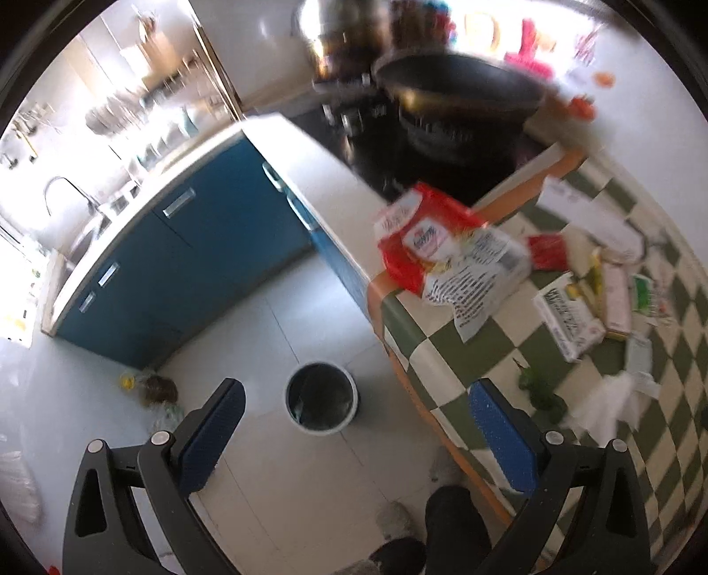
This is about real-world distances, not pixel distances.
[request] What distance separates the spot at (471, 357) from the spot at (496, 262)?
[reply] 115 mm.
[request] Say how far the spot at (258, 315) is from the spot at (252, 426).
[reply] 537 mm.
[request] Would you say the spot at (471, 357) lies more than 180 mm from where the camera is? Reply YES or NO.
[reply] YES.
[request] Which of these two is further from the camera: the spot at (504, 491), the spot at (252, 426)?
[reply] The spot at (252, 426).
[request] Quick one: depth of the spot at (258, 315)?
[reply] 1274 mm.
